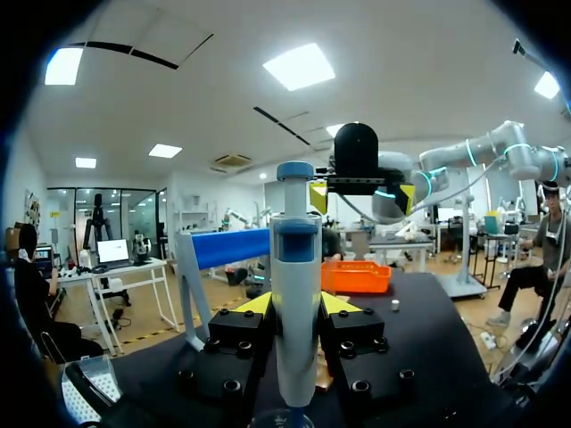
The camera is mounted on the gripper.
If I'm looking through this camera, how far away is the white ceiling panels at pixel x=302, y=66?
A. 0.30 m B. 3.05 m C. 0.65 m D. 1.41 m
D. 1.41 m
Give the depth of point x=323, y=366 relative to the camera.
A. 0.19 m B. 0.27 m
B. 0.27 m
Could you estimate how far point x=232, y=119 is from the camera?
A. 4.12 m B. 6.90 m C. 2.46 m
C. 2.46 m
